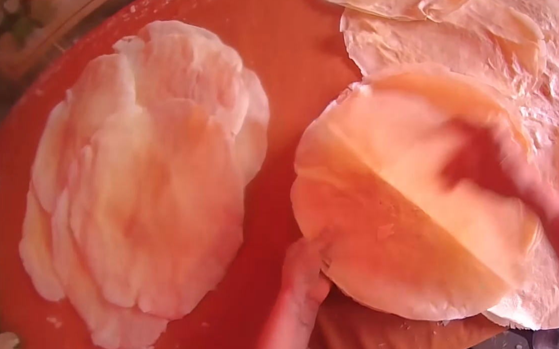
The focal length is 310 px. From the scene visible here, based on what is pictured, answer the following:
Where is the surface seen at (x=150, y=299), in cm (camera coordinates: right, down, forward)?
(-21.5, 18.5, 43.1)

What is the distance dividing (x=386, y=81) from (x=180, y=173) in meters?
0.341

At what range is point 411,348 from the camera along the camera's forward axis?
0.333m

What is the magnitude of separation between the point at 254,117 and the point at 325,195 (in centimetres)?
16.3

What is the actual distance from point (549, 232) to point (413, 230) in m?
0.179

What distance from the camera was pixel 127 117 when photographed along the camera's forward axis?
20.59 inches

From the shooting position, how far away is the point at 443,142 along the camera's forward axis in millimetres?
289

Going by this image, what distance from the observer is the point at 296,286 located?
333 mm

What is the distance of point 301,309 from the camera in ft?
1.055

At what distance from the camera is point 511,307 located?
308 millimetres

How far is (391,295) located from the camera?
332 mm

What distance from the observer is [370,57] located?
47.1cm

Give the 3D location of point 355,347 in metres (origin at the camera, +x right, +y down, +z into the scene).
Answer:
(0.094, 0.230, 0.355)

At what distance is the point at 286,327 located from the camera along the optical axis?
31.2cm

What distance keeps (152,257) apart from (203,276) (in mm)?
90

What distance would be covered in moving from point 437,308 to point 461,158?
0.185 meters

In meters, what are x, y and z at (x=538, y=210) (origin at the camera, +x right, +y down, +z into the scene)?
(0.229, 0.024, 0.202)

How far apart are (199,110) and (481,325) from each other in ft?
1.757
